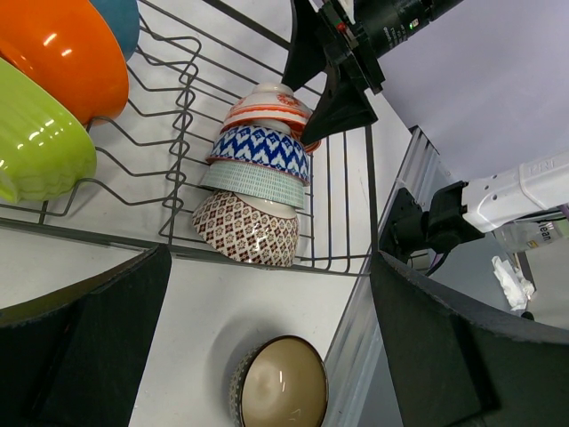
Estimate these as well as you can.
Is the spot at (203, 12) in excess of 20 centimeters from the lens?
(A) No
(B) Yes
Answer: B
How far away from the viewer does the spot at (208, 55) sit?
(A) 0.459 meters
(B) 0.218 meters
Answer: A
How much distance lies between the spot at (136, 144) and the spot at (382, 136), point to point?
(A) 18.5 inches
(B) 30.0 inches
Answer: A
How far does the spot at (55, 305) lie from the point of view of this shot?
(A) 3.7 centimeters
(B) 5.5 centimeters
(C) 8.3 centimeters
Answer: C
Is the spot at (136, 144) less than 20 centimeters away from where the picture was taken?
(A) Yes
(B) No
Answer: B
